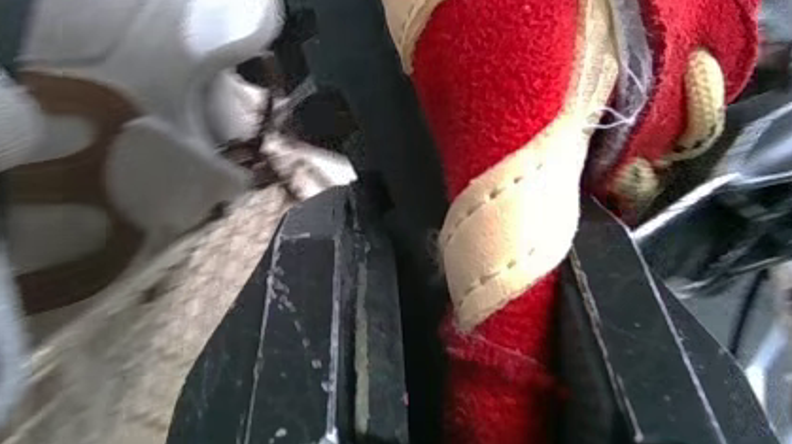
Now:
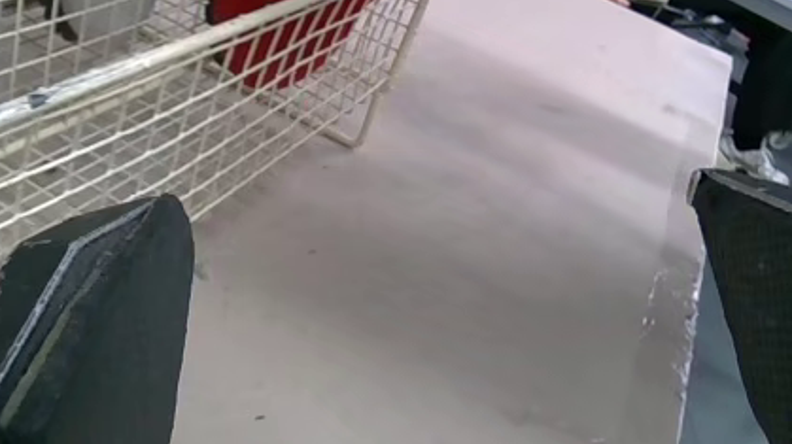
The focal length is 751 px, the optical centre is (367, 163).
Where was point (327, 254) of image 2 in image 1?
out of view
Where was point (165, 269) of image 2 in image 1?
on the gripper
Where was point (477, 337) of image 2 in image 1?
out of view
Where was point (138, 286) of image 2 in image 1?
on the gripper
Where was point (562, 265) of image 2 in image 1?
out of view
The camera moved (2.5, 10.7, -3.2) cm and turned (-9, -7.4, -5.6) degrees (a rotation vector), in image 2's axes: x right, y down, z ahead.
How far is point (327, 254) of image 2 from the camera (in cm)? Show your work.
Match in image 1: out of view, so can't triangulate
Depth by eye: about 28.0 cm
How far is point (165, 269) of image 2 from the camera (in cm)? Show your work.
Match in image 1: it moves with the camera, so can't triangulate
Depth by eye: about 8.7 cm
